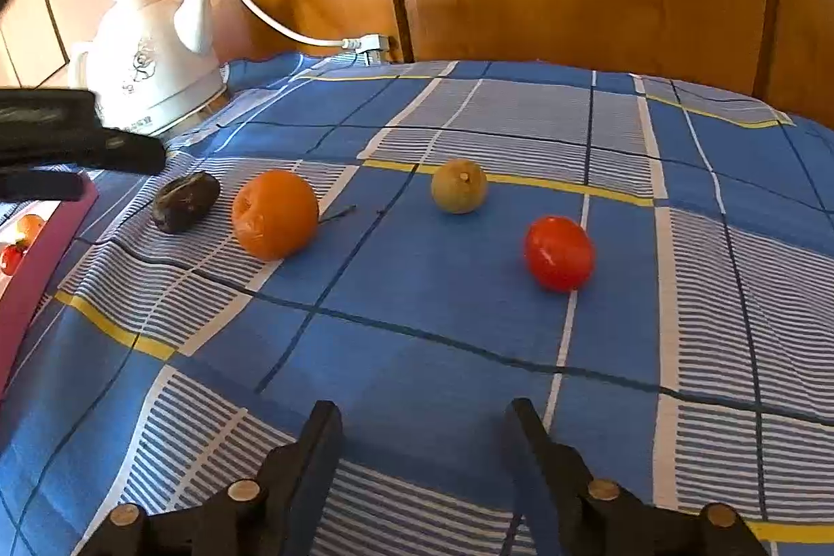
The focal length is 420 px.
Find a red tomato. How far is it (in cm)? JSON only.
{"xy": [560, 255], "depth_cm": 14.5}
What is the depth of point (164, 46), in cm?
29.1
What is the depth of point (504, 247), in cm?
17.5
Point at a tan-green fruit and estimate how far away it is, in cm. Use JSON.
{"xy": [458, 184], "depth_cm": 18.3}
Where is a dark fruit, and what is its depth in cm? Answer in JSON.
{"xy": [183, 202], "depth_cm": 20.1}
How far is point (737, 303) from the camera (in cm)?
13.7
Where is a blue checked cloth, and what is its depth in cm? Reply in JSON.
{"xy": [764, 344], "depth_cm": 12.2}
